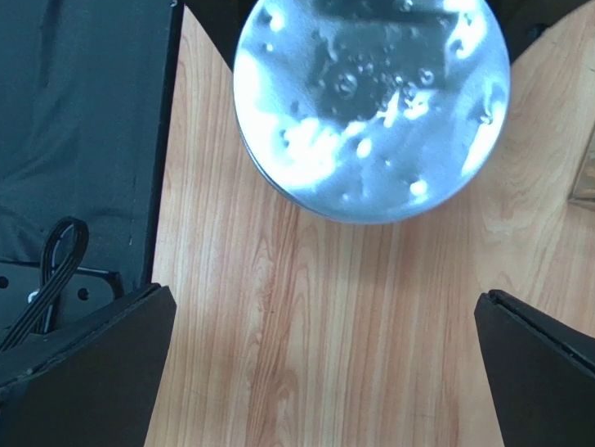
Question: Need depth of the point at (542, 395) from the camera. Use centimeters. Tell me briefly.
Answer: The point at (542, 395) lies at roughly 10.0 cm from the camera.

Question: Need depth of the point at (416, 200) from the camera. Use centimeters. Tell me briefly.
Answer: The point at (416, 200) lies at roughly 16.0 cm from the camera.

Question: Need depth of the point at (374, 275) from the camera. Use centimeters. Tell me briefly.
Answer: The point at (374, 275) lies at roughly 26.5 cm from the camera.

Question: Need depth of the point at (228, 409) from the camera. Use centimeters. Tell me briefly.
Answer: The point at (228, 409) lies at roughly 27.2 cm from the camera.

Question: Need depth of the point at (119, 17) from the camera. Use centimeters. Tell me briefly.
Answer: The point at (119, 17) lies at roughly 26.1 cm from the camera.

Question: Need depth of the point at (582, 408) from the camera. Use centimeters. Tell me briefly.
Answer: The point at (582, 408) lies at roughly 8.4 cm from the camera.

